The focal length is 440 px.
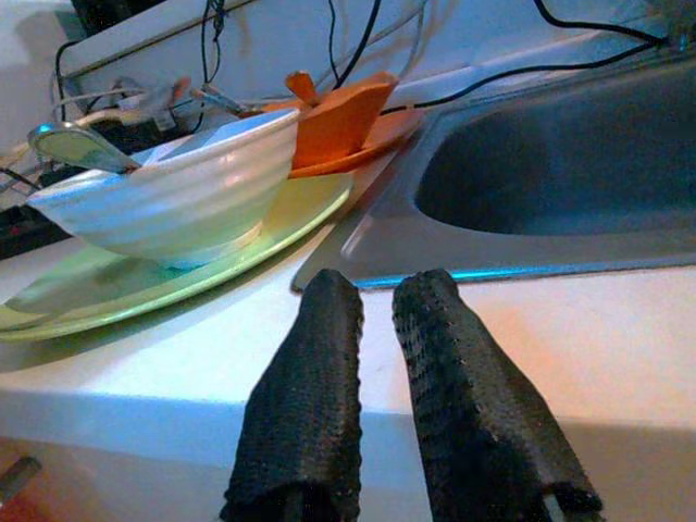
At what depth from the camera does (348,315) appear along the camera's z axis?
0.270 ft

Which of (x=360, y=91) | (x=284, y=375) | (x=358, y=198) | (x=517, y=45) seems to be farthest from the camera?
(x=517, y=45)

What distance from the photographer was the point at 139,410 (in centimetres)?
17.4

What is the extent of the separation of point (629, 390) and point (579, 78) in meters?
0.450

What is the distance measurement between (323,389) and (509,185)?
465mm

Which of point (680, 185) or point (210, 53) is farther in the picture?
point (210, 53)

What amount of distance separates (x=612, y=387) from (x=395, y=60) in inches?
21.41

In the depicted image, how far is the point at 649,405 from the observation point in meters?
0.107

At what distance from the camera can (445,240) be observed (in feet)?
0.705

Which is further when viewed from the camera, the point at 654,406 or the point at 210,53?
the point at 210,53

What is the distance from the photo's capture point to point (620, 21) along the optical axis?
46.9cm

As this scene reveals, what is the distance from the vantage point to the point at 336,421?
0.061 m

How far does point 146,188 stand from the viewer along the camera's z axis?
19.9 centimetres

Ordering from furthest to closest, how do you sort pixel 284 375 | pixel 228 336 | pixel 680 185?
1. pixel 680 185
2. pixel 228 336
3. pixel 284 375

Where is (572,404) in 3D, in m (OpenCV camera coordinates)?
(0.058, 0.039, 0.114)

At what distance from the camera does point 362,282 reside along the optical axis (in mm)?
197

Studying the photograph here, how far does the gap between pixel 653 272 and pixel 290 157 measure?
19.0cm

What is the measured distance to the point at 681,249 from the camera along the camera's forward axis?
153 mm

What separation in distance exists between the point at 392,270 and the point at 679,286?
0.350 feet

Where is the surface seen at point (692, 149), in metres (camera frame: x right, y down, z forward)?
(0.344, -0.107, 0.436)

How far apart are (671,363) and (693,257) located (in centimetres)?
5.3

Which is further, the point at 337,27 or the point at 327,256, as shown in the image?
the point at 337,27

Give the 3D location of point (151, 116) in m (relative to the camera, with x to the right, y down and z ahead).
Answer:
(-0.304, -0.212, 0.658)
